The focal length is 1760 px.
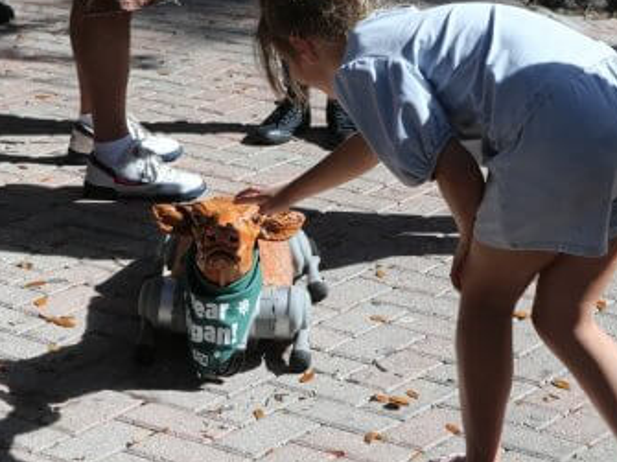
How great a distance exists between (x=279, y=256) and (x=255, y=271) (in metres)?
0.36

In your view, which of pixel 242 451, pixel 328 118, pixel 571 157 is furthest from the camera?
pixel 328 118

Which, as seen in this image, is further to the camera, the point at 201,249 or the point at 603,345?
the point at 201,249

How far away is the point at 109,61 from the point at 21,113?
1.16 meters

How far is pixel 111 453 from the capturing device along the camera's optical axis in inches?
167

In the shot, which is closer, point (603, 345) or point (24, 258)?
point (603, 345)

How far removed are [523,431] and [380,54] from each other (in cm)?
122

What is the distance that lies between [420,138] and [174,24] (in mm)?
5016

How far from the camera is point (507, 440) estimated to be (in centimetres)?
436

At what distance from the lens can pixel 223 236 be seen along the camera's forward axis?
178 inches

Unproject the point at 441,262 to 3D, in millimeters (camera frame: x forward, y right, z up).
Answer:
(5594, 420, -99)

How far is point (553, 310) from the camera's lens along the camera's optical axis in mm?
3745

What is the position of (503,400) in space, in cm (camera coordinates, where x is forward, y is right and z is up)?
(383, 42, -37)

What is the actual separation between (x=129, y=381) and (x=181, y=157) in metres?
1.97

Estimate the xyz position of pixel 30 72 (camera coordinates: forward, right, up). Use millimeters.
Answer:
(7625, -1210, 689)

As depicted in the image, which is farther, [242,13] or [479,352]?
[242,13]

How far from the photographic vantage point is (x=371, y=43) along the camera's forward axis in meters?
3.69

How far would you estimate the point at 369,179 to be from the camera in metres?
6.35

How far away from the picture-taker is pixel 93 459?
13.8 feet

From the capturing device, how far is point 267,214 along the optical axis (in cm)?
420

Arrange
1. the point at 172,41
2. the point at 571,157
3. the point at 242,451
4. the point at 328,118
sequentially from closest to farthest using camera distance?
the point at 571,157 < the point at 242,451 < the point at 328,118 < the point at 172,41

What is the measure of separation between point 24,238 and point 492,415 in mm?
2296

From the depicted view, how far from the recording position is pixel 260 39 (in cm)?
394
